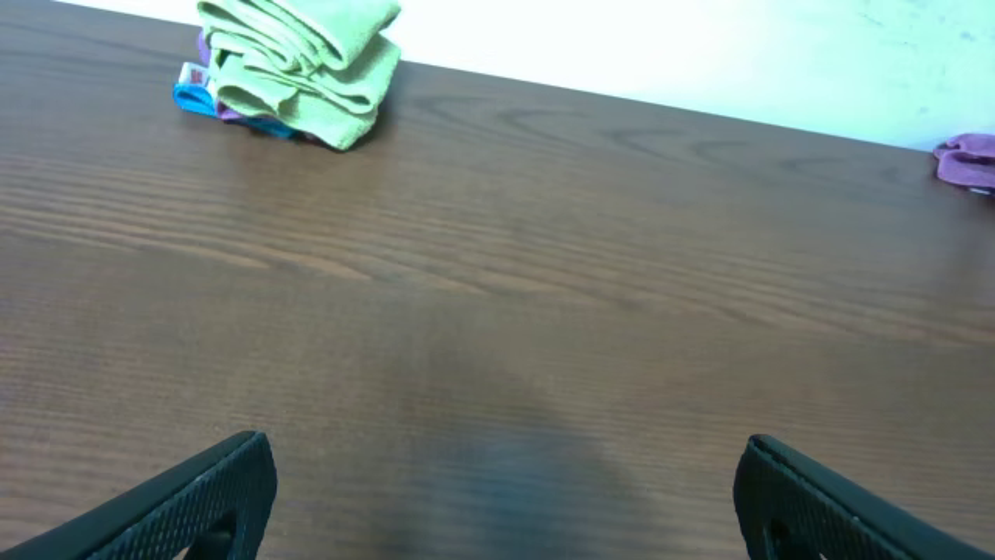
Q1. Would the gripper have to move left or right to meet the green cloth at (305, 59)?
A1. Relative to my fingers, the green cloth at (305, 59) is on my left.

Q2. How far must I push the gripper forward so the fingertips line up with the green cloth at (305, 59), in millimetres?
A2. Projected onto the approach axis, the distance from the fingertips to the green cloth at (305, 59) comes to 324 millimetres.

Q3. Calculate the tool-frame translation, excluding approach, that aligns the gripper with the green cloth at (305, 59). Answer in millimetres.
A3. The in-plane displacement from the gripper axis to the green cloth at (305, 59) amounts to 142 millimetres left and 56 millimetres up.

